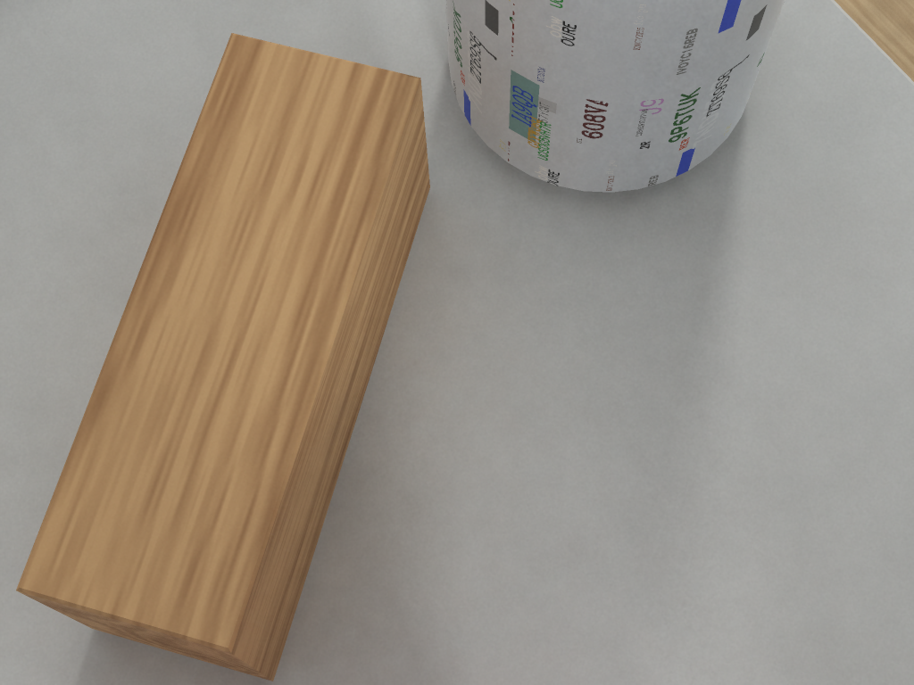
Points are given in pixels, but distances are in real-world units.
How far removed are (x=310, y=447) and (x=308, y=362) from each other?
18 mm

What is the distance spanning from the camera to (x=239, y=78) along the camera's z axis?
0.285 meters

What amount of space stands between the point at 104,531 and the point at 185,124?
0.126 metres

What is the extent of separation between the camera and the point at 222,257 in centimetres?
27.2

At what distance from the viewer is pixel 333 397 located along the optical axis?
28.0 cm

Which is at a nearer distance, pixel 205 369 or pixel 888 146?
pixel 205 369

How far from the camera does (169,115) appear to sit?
0.343 m

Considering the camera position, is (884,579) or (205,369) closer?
(205,369)

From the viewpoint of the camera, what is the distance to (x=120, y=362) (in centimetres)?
26.5

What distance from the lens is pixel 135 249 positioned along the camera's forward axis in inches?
13.04

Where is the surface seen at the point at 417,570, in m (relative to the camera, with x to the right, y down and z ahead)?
(-0.009, 0.051, 0.304)

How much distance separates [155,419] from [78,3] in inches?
5.74

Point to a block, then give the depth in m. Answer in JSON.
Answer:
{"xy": [240, 361], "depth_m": 0.264}

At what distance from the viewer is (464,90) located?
0.323m

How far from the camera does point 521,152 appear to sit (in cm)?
32.1

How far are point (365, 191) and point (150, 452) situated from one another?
0.221 feet

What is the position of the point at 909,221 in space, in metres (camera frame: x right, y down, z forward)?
(0.109, -0.029, 0.330)
